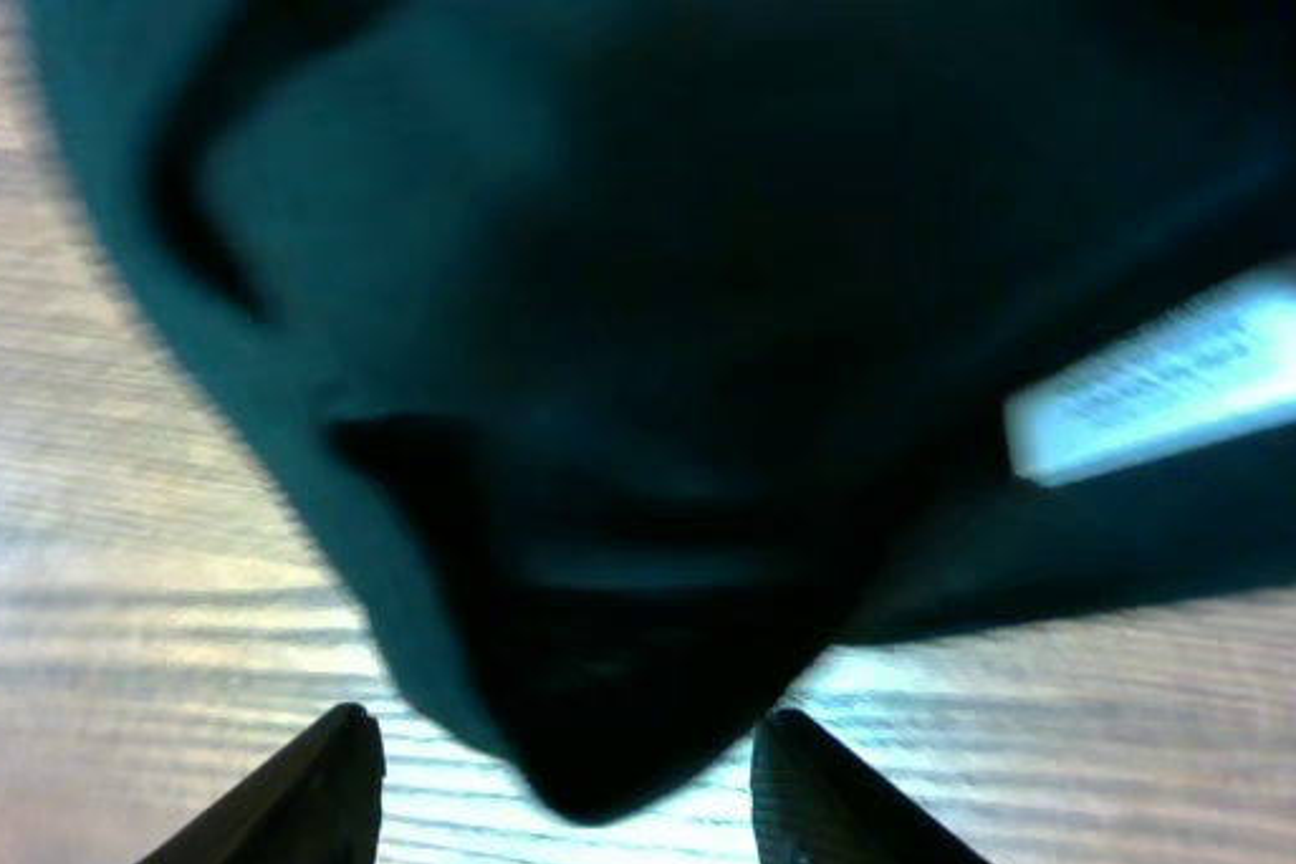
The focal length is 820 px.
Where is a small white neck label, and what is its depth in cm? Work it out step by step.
Position in the image: (1254, 362)
Endpoints: (1169, 316), (1204, 445)
Size in the image = √((1204 - 1169)² + (445 - 316)²) = 134 px
Actual size ≈ 2.4 cm
Depth = focal length × actual size / size in the image = 820 × 2.4 / 134 = 14.7 cm
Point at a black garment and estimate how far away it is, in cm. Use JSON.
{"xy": [612, 274], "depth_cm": 15.7}
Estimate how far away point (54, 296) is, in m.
0.185
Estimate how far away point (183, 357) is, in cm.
18.2
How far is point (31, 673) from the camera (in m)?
0.224
